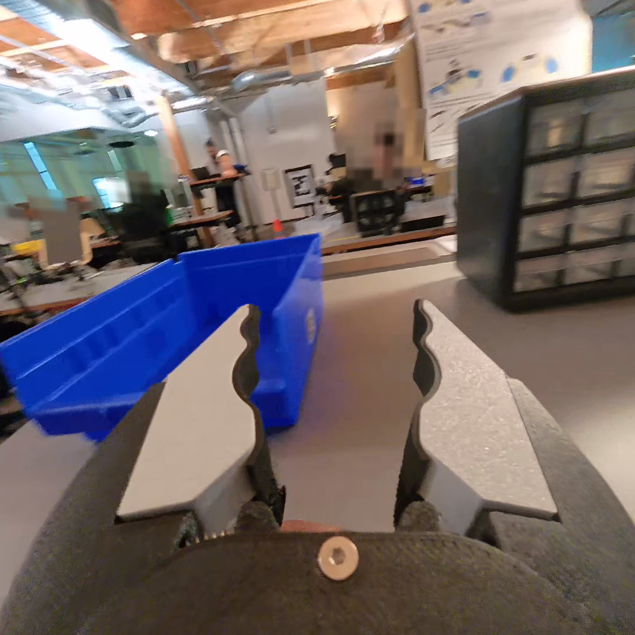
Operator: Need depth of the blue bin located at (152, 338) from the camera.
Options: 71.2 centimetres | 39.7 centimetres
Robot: 39.7 centimetres
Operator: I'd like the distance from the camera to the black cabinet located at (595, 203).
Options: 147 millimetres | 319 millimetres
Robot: 319 millimetres
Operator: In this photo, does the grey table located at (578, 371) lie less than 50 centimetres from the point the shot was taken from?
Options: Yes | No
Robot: Yes
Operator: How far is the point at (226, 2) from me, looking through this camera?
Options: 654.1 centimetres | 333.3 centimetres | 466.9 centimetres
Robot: 466.9 centimetres
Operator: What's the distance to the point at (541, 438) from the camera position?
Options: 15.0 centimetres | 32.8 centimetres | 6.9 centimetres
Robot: 6.9 centimetres
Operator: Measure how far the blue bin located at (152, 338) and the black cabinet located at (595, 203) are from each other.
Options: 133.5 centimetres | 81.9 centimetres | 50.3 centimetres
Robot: 50.3 centimetres
